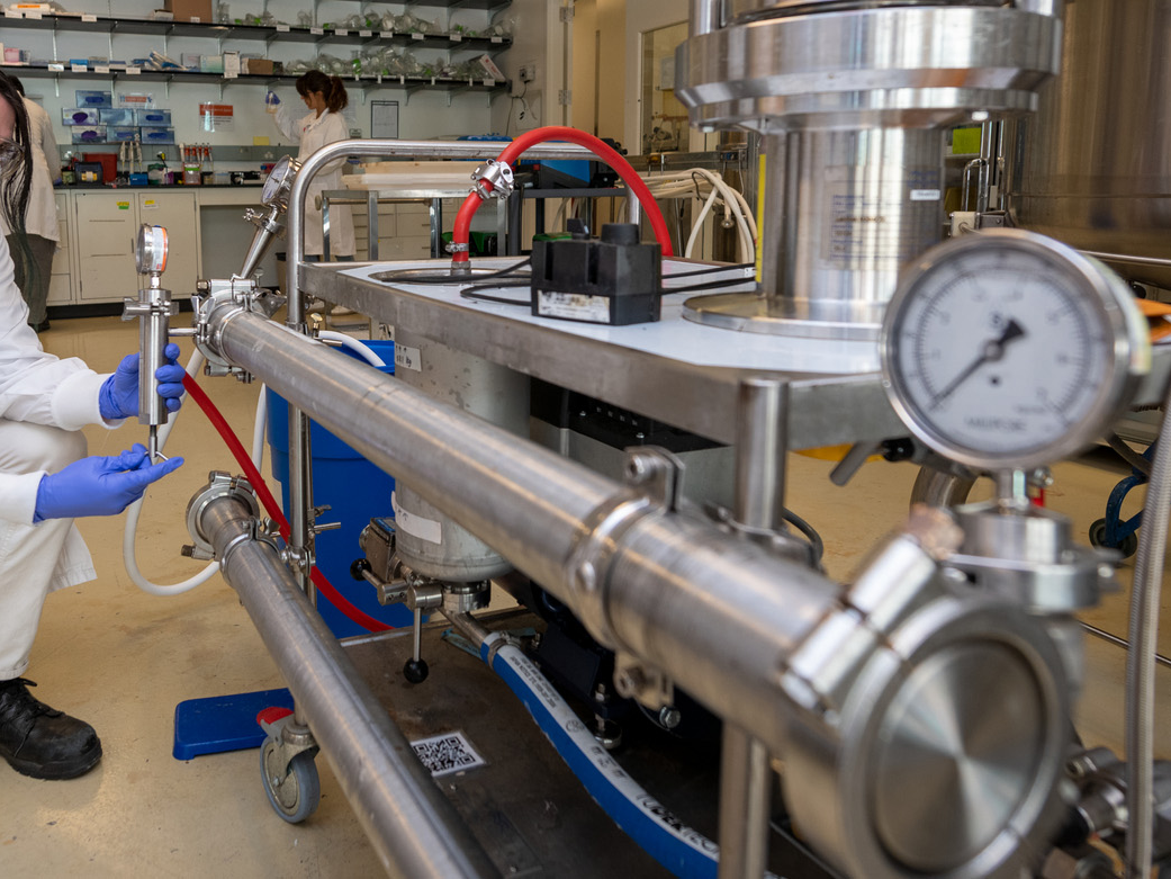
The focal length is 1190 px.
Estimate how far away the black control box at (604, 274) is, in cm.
81.9
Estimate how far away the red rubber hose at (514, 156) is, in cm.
122.5
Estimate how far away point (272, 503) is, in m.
1.504
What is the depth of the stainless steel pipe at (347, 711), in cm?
88.7
